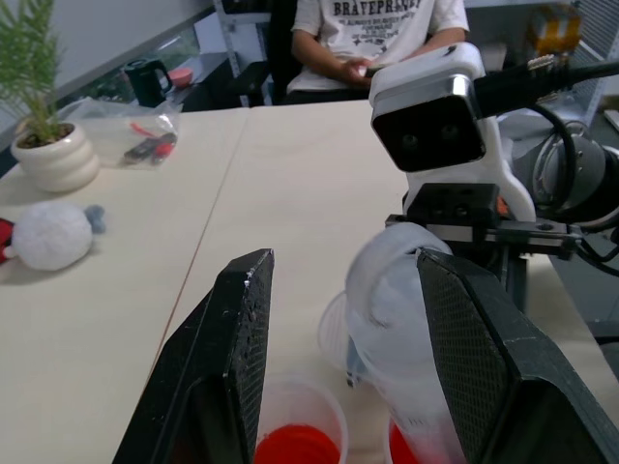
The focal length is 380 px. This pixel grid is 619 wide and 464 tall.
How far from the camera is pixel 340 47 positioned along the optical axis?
117.0 cm

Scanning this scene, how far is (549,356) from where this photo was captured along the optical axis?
61 millimetres

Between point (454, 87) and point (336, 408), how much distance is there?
198 mm

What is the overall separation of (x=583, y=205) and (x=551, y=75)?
176 mm

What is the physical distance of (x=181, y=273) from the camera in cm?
42.1

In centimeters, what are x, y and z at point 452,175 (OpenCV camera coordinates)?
(6.9, -2.8, 18.3)

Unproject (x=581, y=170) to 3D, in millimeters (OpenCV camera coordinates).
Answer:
(179, -41, 248)

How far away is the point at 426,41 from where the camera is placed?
1178 mm

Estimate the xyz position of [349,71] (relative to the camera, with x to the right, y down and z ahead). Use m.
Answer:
(0.117, -0.456, 1.074)

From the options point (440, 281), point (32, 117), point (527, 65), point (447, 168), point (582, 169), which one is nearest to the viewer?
point (440, 281)

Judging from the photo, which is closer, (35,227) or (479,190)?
(479,190)

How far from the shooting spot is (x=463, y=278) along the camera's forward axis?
0.254ft

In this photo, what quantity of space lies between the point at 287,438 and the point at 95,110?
636 millimetres

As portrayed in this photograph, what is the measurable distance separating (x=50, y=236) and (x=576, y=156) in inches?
19.08

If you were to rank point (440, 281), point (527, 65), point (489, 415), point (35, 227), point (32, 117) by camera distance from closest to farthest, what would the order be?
point (489, 415)
point (440, 281)
point (527, 65)
point (35, 227)
point (32, 117)

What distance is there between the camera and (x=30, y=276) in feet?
1.430

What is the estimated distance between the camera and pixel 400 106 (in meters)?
0.157

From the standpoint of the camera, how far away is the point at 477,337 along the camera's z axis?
6.8 cm

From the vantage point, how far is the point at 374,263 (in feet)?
0.526

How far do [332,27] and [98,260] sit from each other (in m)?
1.031

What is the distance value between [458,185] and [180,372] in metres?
0.160

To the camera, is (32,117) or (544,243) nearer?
(544,243)

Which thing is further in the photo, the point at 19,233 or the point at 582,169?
the point at 19,233
